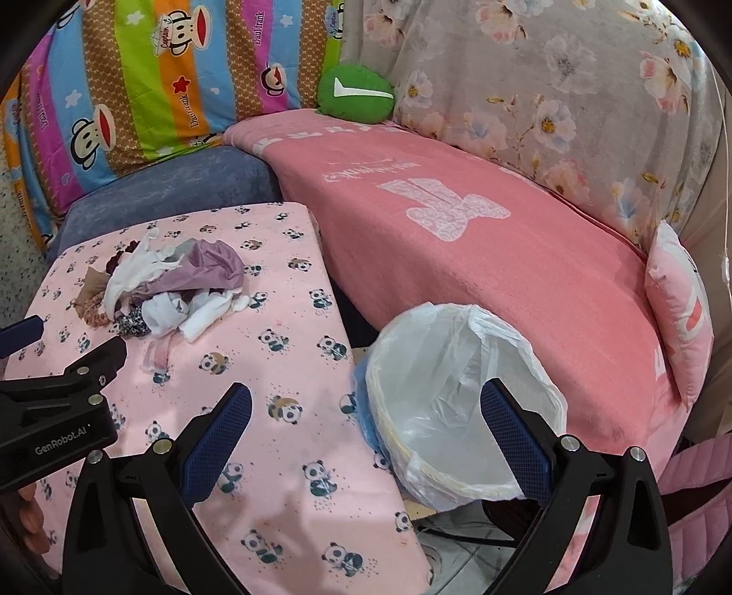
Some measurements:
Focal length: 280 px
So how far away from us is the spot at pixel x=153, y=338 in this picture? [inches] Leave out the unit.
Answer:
11.2
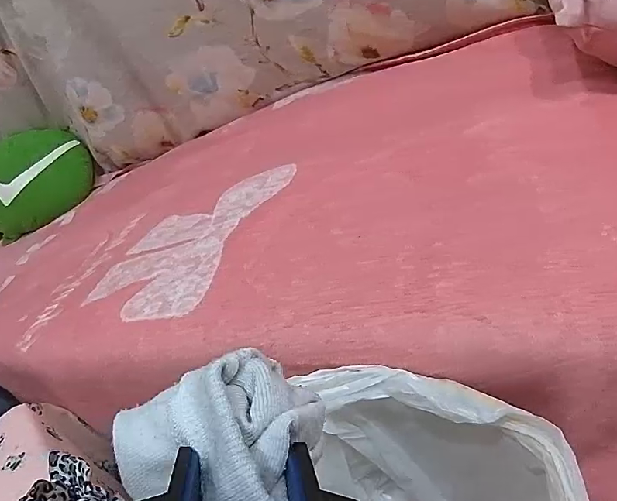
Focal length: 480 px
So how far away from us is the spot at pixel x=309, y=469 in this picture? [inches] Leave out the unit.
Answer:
3.9
